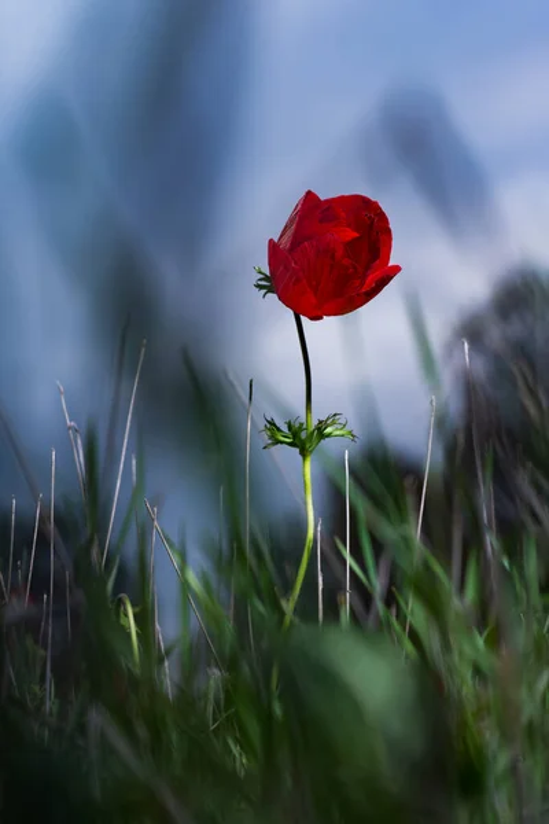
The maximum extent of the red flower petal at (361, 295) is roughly 4cm.
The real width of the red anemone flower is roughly 5cm.
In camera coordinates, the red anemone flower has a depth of 60cm.
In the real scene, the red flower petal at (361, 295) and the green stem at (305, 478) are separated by 8cm, point to point.
